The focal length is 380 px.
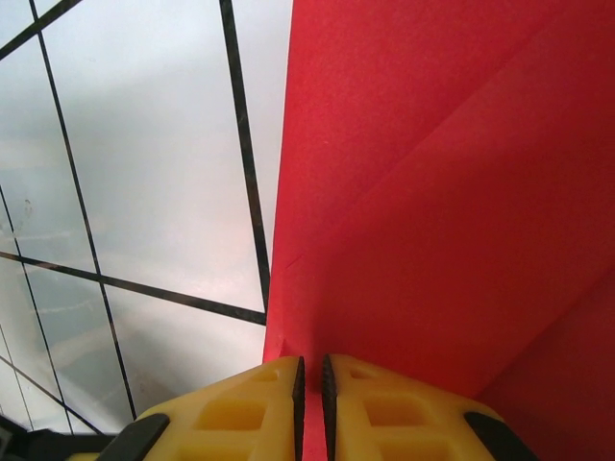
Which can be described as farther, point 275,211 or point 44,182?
point 44,182

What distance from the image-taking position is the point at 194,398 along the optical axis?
0.069 meters

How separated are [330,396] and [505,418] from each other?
0.033 m

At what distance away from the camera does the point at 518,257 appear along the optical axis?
60 mm

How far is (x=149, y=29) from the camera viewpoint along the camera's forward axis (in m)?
0.103

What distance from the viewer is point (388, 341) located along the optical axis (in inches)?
3.09

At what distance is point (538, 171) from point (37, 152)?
0.640 feet

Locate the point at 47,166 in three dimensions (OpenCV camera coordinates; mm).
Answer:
(-116, -30, 167)

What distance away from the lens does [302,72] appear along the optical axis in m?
0.076

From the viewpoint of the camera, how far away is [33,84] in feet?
0.510

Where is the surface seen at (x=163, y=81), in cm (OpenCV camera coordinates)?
(-4.0, -4.3, 10.5)

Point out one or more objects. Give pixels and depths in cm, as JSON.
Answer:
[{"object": "paper", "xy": [432, 192], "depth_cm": 6.6}]

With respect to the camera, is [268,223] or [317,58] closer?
[317,58]

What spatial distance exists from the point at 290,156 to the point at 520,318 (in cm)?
5.4

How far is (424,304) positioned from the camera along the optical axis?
72 millimetres

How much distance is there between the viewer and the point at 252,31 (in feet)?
0.272

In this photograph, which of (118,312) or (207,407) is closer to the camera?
(207,407)

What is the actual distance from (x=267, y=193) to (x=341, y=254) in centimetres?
2.5
